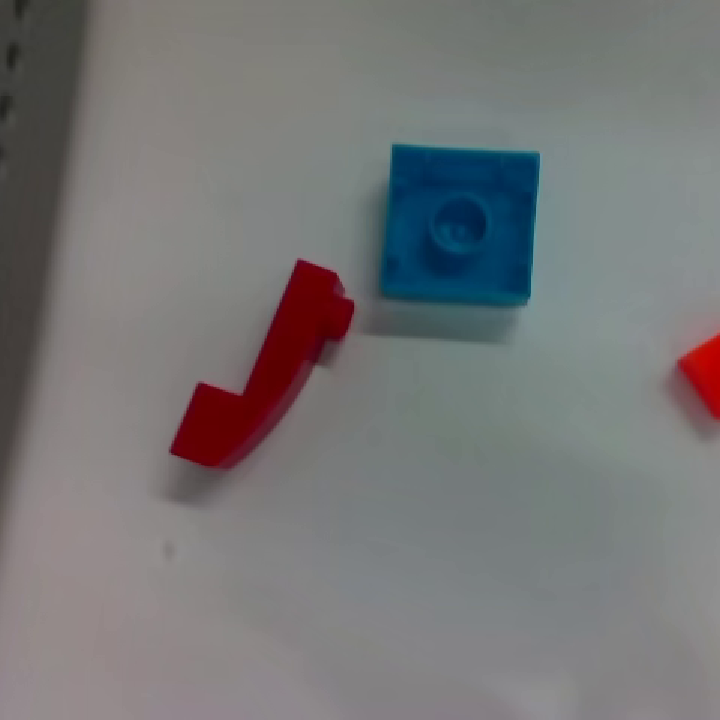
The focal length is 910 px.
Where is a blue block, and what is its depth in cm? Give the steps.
Location: (459, 233)
Opposite edges: (454, 301), (465, 150)
Span in pixels = √((465 - 454)² + (301 - 150)²) = 151 px
Real span ≈ 3.2 cm
Depth = focal length · real span / span in pixels = 910 · 3.2 / 151 = 19.3 cm
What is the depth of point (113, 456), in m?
0.198
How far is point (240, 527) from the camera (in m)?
0.195
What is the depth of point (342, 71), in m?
0.209
